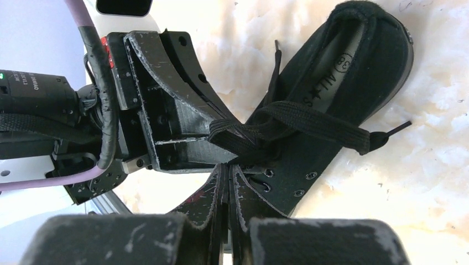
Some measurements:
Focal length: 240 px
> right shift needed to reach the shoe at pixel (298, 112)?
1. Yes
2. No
1
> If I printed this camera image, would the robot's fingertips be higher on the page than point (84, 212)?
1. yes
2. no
1
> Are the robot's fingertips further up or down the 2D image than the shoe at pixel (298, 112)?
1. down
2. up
1
